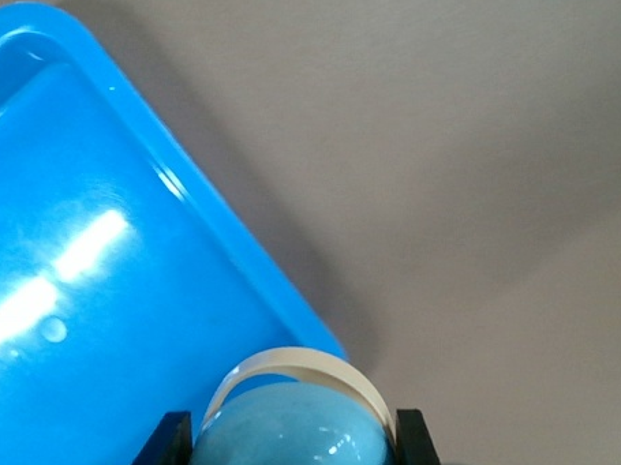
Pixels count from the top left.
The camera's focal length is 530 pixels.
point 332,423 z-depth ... 13.3 cm
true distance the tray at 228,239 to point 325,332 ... 6.9 cm
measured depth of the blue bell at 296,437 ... 13.0 cm
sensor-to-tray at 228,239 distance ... 26.4 cm
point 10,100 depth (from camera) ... 28.3 cm
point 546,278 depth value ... 29.3 cm
